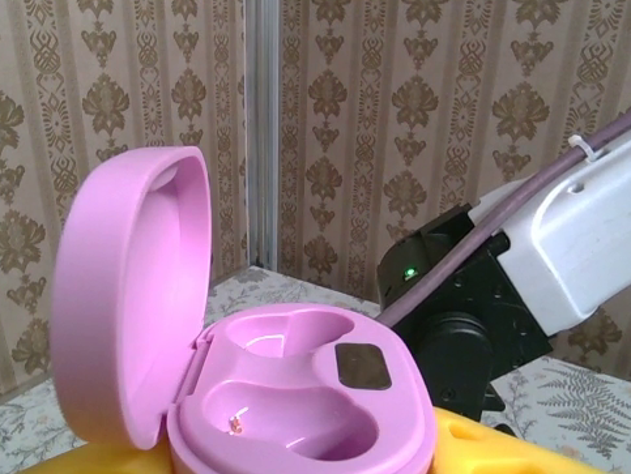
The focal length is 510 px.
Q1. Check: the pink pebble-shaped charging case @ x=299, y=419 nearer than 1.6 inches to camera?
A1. no

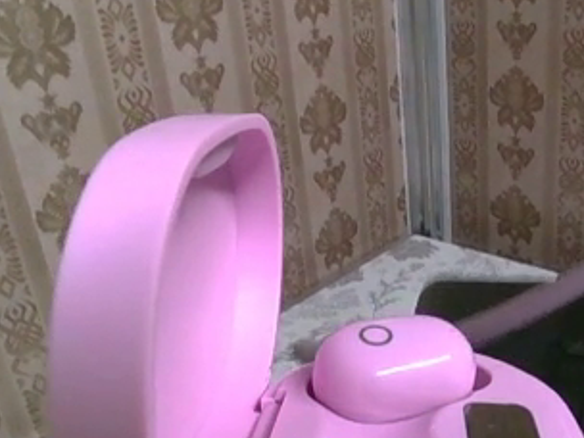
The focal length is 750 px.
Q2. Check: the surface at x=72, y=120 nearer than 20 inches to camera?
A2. no

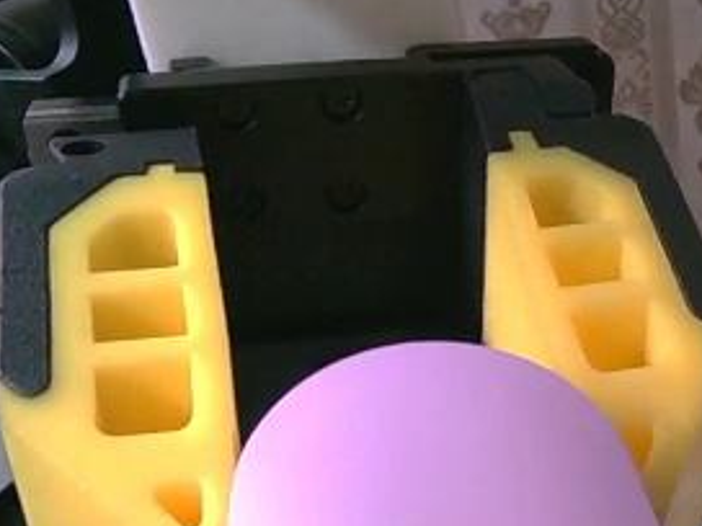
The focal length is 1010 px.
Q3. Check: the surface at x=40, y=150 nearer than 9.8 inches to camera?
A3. yes

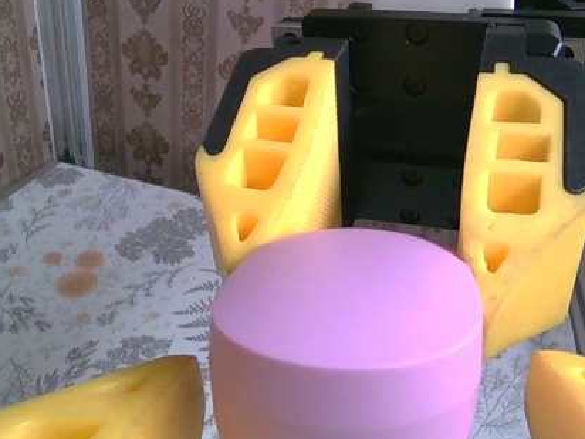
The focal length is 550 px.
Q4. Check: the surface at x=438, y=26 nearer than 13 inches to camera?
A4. yes

